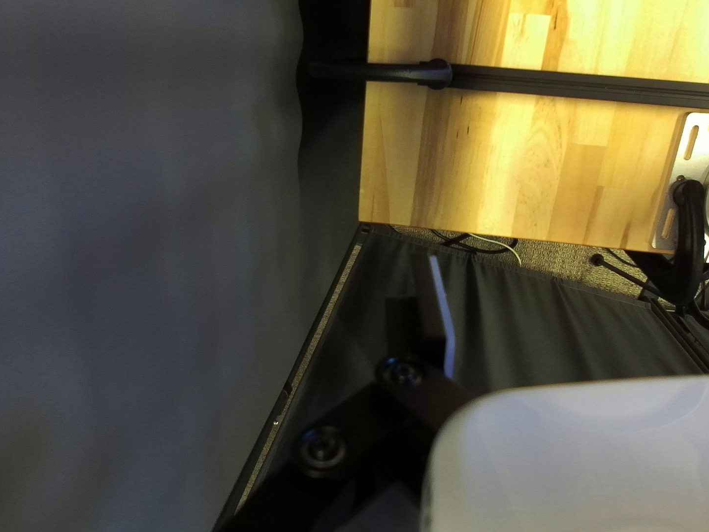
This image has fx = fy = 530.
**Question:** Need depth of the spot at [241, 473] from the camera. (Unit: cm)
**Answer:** 61.2 cm

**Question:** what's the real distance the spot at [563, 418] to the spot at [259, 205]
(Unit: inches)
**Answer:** 19.9 in

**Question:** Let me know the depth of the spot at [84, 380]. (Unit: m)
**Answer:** 0.335 m

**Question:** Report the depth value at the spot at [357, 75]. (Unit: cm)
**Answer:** 44.3 cm

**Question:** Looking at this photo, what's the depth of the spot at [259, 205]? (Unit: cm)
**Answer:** 55.4 cm

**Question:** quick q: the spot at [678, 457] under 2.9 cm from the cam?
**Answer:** Nope

